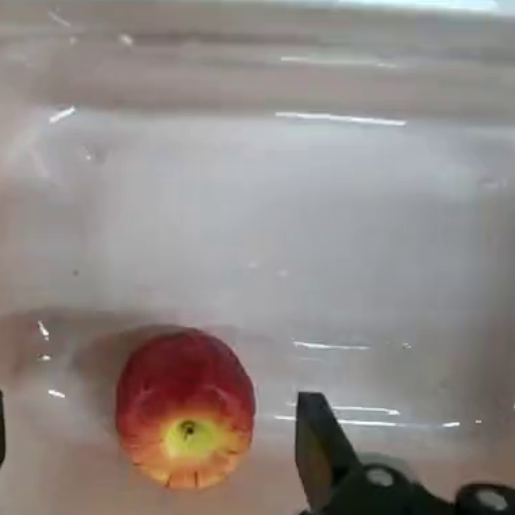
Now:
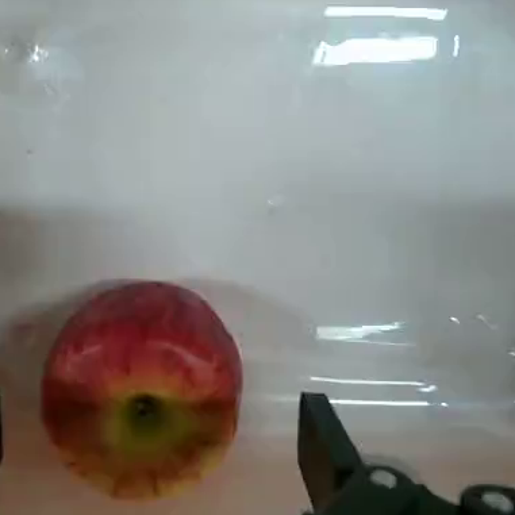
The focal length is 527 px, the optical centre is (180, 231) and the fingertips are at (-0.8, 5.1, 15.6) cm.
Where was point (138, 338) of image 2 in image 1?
[191, 382]
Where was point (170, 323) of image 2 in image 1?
[212, 371]
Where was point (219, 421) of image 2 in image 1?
[242, 438]
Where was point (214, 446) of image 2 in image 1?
[237, 454]
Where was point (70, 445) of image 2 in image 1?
[137, 451]
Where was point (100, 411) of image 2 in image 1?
[161, 430]
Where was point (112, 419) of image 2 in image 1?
[169, 435]
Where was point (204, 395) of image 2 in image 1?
[233, 421]
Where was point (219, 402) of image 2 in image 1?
[243, 425]
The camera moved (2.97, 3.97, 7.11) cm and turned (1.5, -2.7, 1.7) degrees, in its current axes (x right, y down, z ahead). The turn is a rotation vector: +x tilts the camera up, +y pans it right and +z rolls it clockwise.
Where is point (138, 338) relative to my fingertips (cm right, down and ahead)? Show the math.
Match in image 1: (191, 382)
Lens distortion: small
Corrected for the turn = (191, 382) rotated by (-1.5, 2.7, -1.7) degrees = (221, 397)
Shift in x = 221 − 138 = 83 px
Pixels from centre = 221 − 180 = 41 px
Depth = (focal length × move right − pixels from centre × move ahead) ÷ shift = (527 × 2.97 − 41 × 7.11) ÷ 83 = (1565.19 − 291.51) ÷ 83 = 1273.68 ÷ 83 = 15.3 cm
Right of the camera = (x − centre x) × depth ÷ focal length = (138 − 180) × 15.3 ÷ 527 = -1.2 cm
Down from the camera = (y − centre y) × depth ÷ focal length = (338 − 231) × 15.3 ÷ 527 = 3.1 cm
From the fingertips = (right, down, depth) − fingertips = (-1.2, 3.1, 15.3) − (-0.8, 5.1, 15.6) = (-0.4, -2.0, -0.3) cm
Is that point where the fingertips would close? no
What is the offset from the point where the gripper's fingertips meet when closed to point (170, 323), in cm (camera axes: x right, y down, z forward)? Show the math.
Match in image 1: (212, 371)
Lens distortion: small
Corrected for the turn = (212, 371) rotated by (-1.5, 2.7, -1.7) degrees = (242, 385)
Shift in x = 242 − 170 = 72 px
Pixels from centre = 242 − 180 = 62 px
Depth = (focal length × move right − pixels from centre × move ahead) ÷ shift = (527 × 2.97 − 62 × 7.11) ÷ 72 = (1565.19 − 440.82) ÷ 72 = 1124.37 ÷ 72 = 15.6 cm
Right of the camera = (x − centre x) × depth ÷ focal length = (170 − 180) × 15.6 ÷ 527 = -0.3 cm
Down from the camera = (y − centre y) × depth ÷ focal length = (323 − 231) × 15.6 ÷ 527 = 2.7 cm
From the fingertips = (right, down, depth) − fingertips = (-0.3, 2.7, 15.6) − (-0.8, 5.1, 15.6) = (0.5, -2.4, 0.0) cm
Is that point where the fingertips would close? no
